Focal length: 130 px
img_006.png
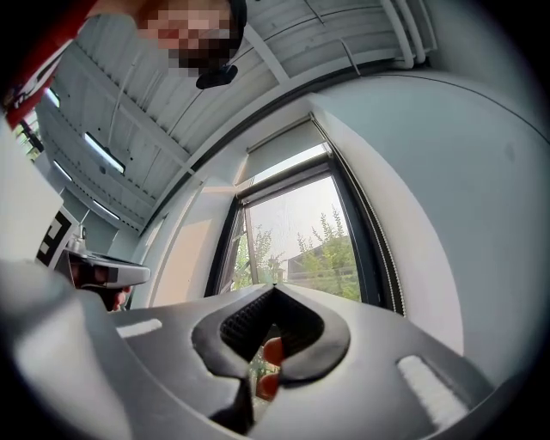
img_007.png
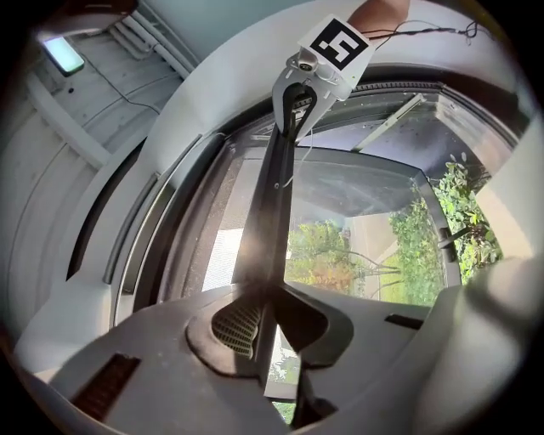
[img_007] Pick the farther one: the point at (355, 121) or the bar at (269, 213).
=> the point at (355, 121)
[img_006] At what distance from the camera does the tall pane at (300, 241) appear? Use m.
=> about 0.756 metres
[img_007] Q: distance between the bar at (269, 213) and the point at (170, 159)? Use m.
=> about 0.802 metres
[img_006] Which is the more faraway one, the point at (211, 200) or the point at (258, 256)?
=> the point at (258, 256)
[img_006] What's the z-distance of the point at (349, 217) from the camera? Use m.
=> about 0.422 metres
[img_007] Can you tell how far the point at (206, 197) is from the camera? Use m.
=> about 0.310 metres
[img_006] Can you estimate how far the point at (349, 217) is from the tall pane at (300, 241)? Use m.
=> about 0.377 metres
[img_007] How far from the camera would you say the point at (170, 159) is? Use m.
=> about 0.586 metres
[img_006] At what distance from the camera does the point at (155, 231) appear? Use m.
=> about 2.303 metres
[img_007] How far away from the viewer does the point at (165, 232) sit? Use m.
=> about 0.227 metres
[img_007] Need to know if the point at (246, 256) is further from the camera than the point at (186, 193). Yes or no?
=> no
